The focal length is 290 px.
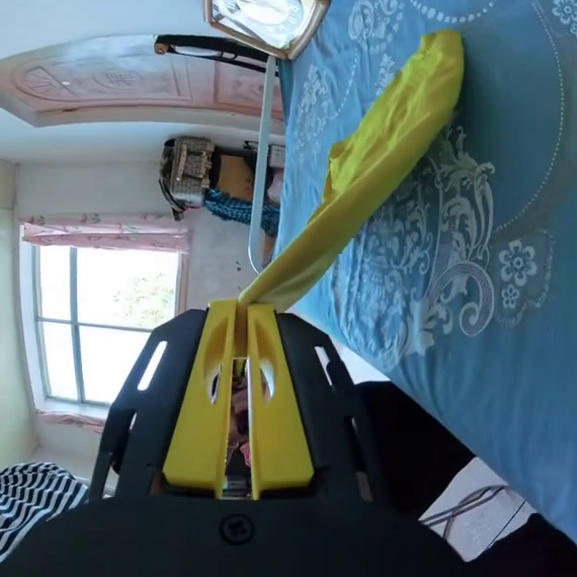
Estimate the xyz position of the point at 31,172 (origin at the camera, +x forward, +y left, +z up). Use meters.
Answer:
(2.831, 3.575, 1.797)

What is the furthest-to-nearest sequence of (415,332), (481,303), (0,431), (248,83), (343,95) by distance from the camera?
(0,431), (248,83), (343,95), (415,332), (481,303)

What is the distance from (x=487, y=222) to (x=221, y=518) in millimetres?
380

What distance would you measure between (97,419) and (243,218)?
391.4cm

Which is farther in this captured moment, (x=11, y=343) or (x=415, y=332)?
(x=11, y=343)

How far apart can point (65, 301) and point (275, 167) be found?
12.302 feet

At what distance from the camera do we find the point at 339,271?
0.66 m

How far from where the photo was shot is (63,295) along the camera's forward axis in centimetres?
356.6

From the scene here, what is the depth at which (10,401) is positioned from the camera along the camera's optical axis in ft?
9.31

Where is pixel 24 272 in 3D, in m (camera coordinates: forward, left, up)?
(3.187, 4.040, 0.341)

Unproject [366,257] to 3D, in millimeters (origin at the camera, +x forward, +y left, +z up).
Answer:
(556, -155, 61)

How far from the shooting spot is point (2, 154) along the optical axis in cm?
226.5

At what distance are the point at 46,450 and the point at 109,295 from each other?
130.71 inches

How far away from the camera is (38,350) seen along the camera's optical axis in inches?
140.81

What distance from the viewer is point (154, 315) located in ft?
12.83

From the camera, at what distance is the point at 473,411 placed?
276 millimetres

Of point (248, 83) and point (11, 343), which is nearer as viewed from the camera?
point (248, 83)

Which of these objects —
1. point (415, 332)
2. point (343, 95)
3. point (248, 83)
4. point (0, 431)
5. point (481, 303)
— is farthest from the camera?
point (0, 431)

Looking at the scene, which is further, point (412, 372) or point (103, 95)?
point (103, 95)

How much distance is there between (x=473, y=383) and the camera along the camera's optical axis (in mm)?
288

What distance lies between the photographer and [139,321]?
12.758 ft

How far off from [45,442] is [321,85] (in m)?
6.22

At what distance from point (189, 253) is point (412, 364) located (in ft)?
12.18
